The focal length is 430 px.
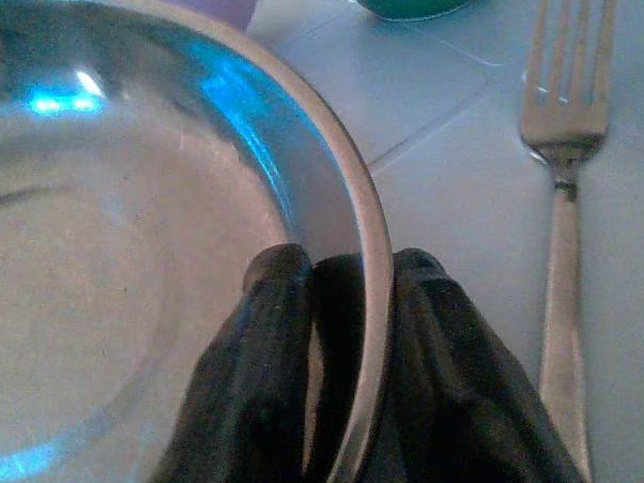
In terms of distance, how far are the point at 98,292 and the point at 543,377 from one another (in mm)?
110

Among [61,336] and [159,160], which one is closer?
[61,336]

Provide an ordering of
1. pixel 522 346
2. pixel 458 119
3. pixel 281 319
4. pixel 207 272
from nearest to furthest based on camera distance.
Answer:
pixel 281 319
pixel 522 346
pixel 207 272
pixel 458 119

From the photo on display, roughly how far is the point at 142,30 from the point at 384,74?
88 mm

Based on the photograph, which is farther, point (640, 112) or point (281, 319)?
point (640, 112)

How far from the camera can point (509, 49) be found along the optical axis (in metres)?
0.156

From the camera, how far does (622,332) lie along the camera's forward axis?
91 mm

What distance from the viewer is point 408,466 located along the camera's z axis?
0.067m

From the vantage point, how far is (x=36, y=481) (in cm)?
9.5

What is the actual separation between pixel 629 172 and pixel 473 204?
0.039 metres

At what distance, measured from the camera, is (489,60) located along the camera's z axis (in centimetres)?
15.6

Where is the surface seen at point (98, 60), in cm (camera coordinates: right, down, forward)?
(-6.9, -5.6, 13.3)

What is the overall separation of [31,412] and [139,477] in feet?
0.108

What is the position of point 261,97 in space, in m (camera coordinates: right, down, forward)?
(-0.015, -0.036, 0.109)

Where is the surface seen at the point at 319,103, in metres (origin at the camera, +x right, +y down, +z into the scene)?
(-0.001, -0.031, 0.098)

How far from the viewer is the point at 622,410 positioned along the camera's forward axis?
8.3cm

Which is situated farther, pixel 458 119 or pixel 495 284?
pixel 458 119

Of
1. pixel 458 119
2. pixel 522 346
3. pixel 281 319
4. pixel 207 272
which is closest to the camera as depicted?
pixel 281 319

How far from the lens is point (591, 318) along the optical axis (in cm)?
9.5

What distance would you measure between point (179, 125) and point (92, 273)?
52 millimetres

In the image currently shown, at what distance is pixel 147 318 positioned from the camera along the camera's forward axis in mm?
113

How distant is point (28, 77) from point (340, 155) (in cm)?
11.7

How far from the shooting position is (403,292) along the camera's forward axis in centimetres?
7.4
